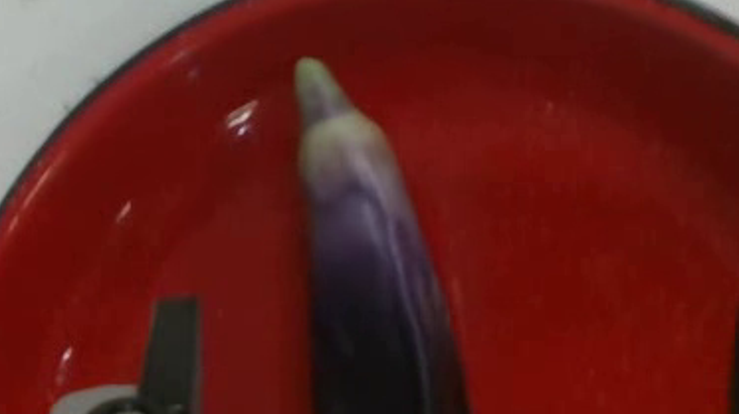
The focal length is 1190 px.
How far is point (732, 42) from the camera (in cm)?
25.1
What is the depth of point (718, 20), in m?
0.25
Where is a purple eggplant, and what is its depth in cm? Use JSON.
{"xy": [377, 278], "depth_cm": 26.6}
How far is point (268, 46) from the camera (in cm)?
30.1
